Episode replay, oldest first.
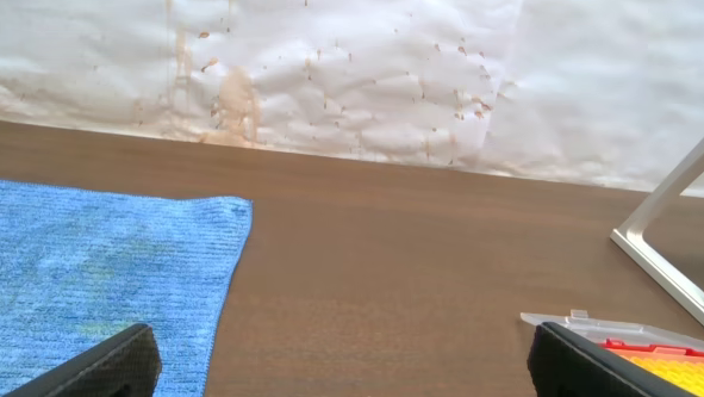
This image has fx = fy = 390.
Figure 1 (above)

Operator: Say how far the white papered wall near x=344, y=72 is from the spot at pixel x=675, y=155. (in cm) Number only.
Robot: 57.2
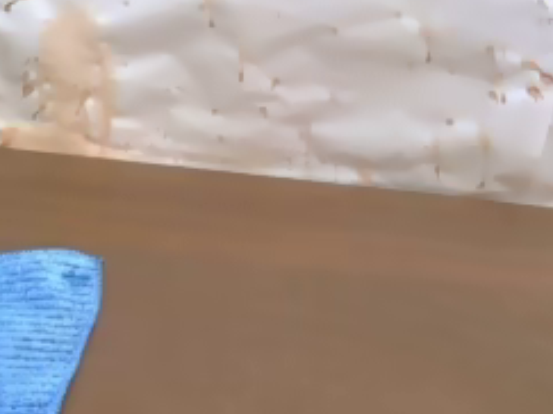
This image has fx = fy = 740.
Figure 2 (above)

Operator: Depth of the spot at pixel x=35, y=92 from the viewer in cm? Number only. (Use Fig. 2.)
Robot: 59.6
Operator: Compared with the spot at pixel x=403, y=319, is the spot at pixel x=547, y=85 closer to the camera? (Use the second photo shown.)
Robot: no
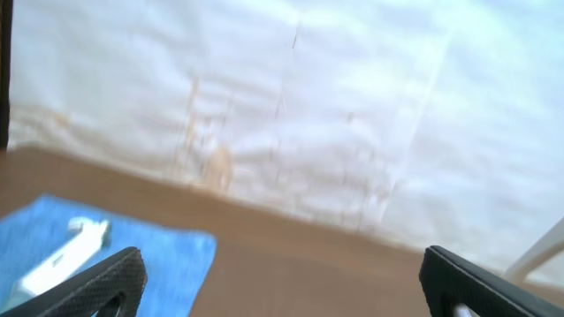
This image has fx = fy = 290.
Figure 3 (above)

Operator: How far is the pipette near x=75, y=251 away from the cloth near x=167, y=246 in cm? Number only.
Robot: 12.1
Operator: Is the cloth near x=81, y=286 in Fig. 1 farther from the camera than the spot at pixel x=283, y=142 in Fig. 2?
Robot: no
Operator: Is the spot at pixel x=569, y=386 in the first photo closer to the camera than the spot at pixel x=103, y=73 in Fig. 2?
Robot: yes
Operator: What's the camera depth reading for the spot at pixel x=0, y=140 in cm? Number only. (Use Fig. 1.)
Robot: 51.1
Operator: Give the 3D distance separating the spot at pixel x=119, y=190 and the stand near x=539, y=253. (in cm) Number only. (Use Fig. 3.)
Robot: 71.3
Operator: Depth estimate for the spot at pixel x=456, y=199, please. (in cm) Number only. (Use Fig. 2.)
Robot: 63.4
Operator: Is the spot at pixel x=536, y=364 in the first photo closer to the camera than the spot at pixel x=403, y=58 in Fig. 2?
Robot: yes
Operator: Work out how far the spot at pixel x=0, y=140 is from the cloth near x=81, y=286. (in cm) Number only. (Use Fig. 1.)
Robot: 36.6
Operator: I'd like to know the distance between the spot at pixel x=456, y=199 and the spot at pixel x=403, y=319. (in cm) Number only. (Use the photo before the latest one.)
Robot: 20.8
